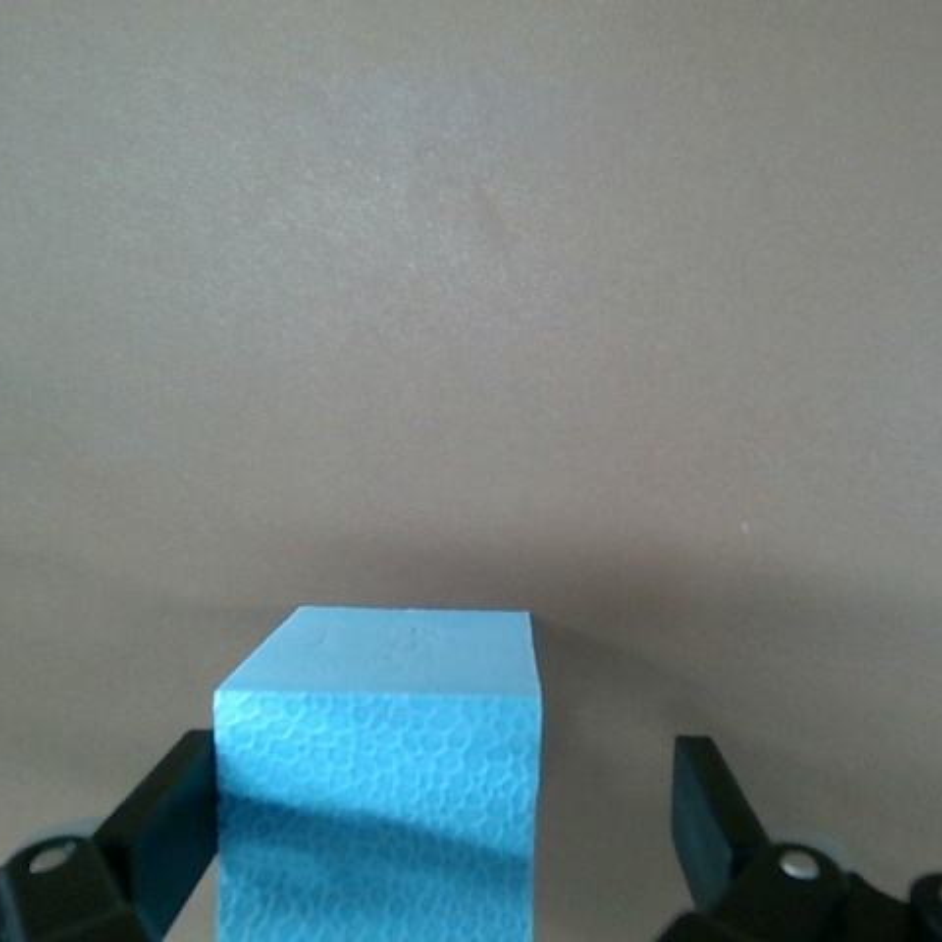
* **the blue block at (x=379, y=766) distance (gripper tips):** 31 millimeters.
